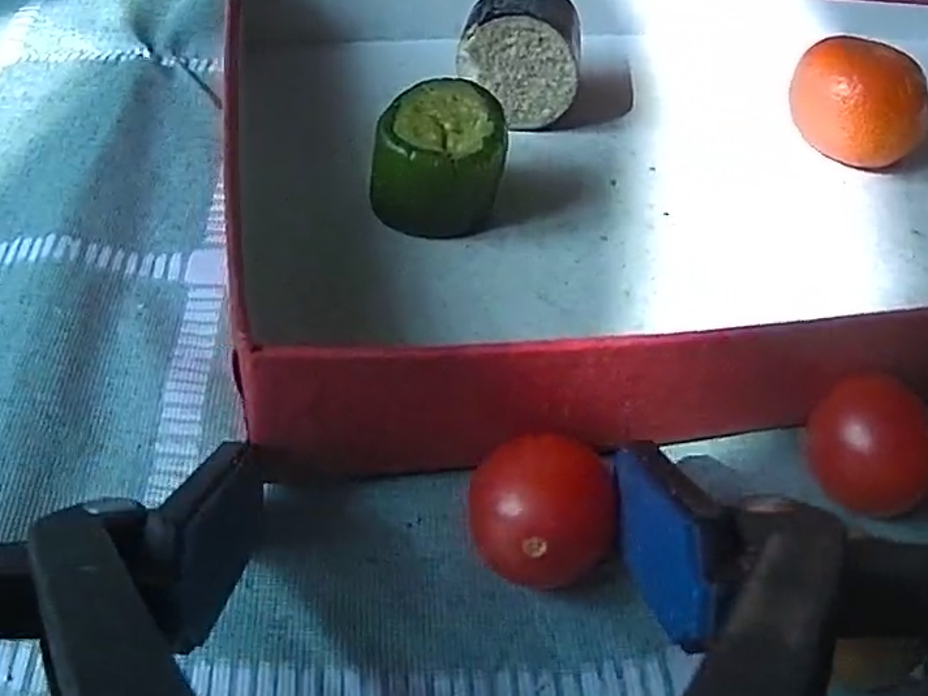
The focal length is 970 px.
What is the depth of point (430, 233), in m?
0.229
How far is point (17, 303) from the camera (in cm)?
19.9
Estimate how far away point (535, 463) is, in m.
0.150
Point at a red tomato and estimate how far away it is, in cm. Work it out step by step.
Position in the image: (544, 508)
Endpoints: (542, 434), (542, 588)
Span in pixels = 588 − 434 = 154 px
Physical span ≈ 2.5 cm
Depth = focal length × physical span / span in pixels = 970 × 2.5 / 154 = 15.7 cm
